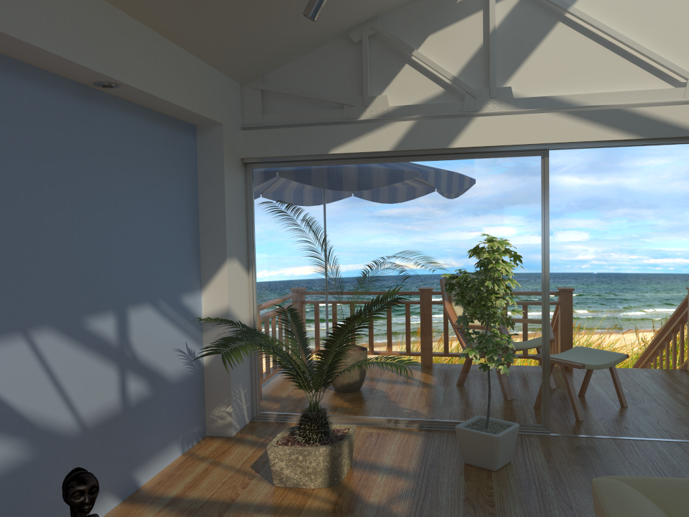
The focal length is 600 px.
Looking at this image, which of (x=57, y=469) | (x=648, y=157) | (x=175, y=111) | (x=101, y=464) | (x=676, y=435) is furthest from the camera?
(x=648, y=157)

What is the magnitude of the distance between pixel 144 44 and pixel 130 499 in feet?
8.04

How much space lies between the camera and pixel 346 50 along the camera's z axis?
14.2 ft

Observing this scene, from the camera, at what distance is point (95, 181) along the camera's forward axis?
10.0 ft

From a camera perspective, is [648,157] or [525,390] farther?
[648,157]

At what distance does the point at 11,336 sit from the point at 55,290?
0.32 m

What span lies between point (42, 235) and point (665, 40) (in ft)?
12.7

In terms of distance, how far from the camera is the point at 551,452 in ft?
12.5

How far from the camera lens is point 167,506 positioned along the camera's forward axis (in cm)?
318

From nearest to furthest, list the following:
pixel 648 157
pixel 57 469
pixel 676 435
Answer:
1. pixel 57 469
2. pixel 676 435
3. pixel 648 157

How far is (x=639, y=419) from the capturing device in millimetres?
4439

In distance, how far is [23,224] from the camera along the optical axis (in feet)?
8.38

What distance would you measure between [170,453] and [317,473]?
104 cm

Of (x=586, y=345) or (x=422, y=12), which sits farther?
(x=586, y=345)

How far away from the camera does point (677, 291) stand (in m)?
9.83

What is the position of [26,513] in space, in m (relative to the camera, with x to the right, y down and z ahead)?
(-1.36, 1.09, 2.55)

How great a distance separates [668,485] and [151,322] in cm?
277

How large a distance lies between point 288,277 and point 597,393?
2.86 m

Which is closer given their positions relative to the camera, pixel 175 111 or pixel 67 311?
pixel 67 311

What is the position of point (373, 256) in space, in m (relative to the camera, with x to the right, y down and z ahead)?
(0.21, -0.02, 4.39)

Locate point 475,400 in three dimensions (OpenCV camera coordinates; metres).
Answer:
(0.94, 1.02, 4.29)

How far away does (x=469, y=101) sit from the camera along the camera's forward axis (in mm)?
4114

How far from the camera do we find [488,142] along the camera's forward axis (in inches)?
160
